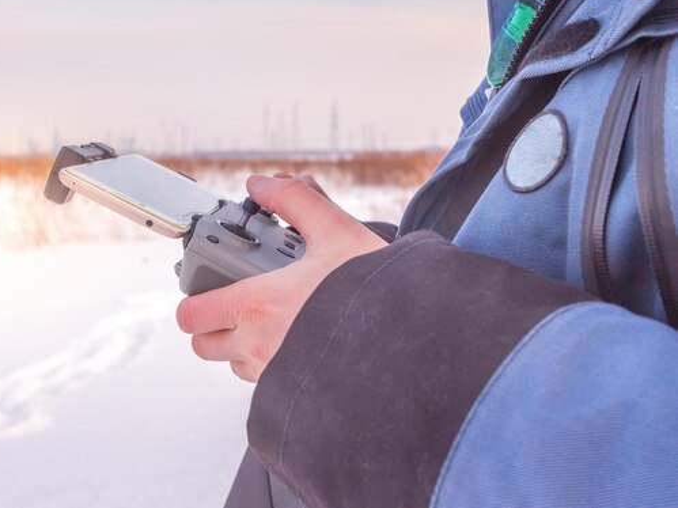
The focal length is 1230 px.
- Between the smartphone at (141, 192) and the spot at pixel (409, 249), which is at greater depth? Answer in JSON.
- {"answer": "smartphone at (141, 192)"}
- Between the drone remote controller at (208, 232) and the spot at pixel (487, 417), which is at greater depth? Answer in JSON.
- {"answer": "drone remote controller at (208, 232)"}
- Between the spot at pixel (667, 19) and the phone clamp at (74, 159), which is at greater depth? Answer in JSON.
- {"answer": "phone clamp at (74, 159)"}
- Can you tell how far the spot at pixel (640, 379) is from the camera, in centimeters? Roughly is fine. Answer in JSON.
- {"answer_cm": 47}
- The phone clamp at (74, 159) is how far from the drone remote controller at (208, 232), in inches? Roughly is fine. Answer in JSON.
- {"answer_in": 5}
